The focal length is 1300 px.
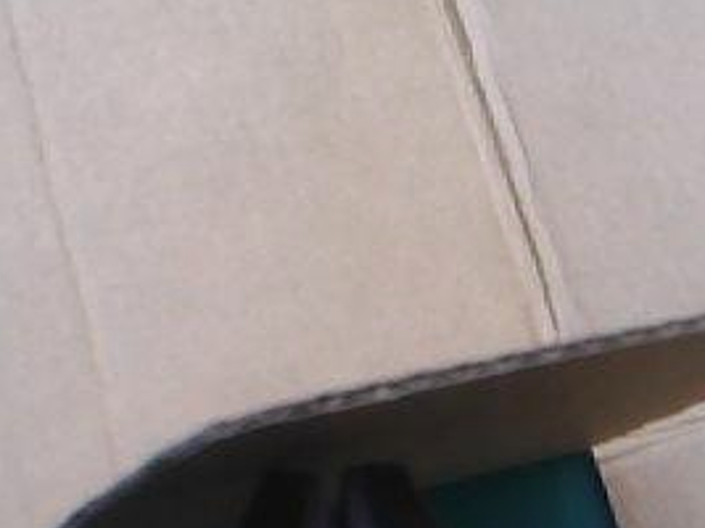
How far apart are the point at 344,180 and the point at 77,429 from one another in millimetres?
59

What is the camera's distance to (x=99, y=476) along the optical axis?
0.17 metres

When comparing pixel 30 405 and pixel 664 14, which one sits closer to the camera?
pixel 30 405

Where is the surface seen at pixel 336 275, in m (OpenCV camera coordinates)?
(-0.002, 0.002, 0.199)

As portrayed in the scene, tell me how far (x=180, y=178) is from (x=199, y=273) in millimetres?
15

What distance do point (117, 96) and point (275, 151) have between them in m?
0.03

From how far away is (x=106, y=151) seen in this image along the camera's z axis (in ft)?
0.63

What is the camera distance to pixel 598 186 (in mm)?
216

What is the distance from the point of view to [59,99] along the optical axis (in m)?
0.19

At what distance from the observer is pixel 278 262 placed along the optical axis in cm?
19.6

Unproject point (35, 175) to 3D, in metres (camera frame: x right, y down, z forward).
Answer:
(-0.046, -0.013, 0.186)

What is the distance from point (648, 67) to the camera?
219 millimetres

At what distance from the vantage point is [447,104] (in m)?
0.22

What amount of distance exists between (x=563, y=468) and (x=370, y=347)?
0.04 metres

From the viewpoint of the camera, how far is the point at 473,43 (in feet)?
0.74

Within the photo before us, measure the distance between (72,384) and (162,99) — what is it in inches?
1.89

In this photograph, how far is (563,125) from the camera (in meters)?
0.22

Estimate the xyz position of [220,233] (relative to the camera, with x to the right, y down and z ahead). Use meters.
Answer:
(-0.020, -0.005, 0.194)

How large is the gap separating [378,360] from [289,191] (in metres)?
0.03
